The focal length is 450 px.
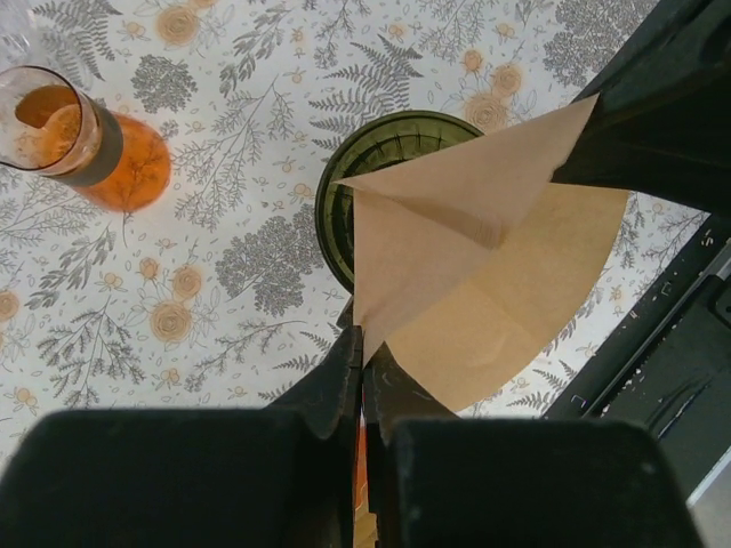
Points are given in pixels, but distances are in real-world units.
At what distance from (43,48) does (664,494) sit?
57.0 cm

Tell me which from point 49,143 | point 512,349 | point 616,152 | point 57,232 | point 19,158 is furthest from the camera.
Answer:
point 57,232

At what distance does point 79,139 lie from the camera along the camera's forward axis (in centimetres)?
30.6

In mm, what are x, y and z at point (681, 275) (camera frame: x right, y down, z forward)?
(319, -2, 447)

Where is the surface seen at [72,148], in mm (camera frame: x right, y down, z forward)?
(-203, -89, 303)

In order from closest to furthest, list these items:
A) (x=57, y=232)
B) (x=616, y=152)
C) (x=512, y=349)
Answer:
(x=616, y=152) < (x=512, y=349) < (x=57, y=232)

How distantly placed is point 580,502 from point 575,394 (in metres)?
0.464

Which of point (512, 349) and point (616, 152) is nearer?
point (616, 152)

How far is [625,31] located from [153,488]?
55.9 cm

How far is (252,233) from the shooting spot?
16.96 inches

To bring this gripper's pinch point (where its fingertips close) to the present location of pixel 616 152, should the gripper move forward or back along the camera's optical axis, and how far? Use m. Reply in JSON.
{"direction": "back", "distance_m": 0.031}

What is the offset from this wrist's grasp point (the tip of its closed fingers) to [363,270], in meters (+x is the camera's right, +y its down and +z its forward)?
(0.001, -0.022, 0.001)

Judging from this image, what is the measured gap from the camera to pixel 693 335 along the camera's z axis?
1.440 ft

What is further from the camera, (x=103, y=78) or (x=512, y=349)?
(x=103, y=78)

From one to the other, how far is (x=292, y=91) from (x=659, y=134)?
0.386 metres

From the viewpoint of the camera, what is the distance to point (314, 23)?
0.434 m

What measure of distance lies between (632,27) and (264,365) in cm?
49.6

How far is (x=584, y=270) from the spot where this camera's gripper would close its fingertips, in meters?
0.084

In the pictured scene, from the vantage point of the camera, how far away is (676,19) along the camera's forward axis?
0.088 m

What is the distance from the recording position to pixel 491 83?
1.436 feet

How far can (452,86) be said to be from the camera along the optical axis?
43.7 cm

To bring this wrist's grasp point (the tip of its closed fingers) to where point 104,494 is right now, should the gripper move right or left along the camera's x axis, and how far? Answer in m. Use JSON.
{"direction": "left", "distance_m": 0.016}

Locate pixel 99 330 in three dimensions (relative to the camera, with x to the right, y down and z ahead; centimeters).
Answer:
(-25.8, 5.1, 42.6)

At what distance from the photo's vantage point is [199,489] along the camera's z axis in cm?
3.0

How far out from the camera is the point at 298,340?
1.413 feet

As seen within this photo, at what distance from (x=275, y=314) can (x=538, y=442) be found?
1.349ft

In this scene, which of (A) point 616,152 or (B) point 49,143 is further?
(B) point 49,143
